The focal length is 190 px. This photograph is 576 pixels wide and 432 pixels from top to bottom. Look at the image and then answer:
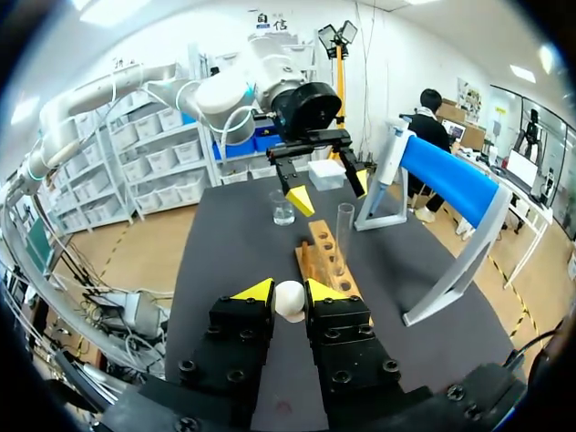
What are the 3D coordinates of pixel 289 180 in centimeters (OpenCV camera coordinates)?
(0.2, -4.4, 23.3)

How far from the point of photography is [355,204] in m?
0.585

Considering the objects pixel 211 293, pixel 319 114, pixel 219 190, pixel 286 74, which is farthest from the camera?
pixel 219 190

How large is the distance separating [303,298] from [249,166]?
2253 mm

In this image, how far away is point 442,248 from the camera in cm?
38.6

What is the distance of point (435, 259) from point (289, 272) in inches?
14.28

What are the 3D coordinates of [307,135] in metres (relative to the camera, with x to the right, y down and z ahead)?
(0.027, -0.112, 0.250)

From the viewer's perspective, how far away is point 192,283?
0.388m

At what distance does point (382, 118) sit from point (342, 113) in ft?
3.426

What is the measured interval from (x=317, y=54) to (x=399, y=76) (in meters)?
1.567

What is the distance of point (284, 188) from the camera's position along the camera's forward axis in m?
0.239

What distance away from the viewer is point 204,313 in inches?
12.85

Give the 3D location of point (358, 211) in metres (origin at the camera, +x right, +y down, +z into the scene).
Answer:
(0.213, -0.012, 0.555)

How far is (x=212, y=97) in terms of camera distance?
0.286 m

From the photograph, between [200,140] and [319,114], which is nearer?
[319,114]

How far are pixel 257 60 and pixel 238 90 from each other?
7.0cm

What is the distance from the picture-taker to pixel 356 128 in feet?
7.709

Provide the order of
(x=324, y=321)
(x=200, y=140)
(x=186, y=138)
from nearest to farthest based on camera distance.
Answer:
(x=324, y=321) → (x=200, y=140) → (x=186, y=138)

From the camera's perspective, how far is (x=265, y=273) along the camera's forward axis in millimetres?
408

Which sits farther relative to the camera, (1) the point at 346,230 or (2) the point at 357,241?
(2) the point at 357,241

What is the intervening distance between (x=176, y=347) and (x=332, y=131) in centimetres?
47.2

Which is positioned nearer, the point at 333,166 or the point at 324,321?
the point at 324,321

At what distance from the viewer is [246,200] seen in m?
0.669
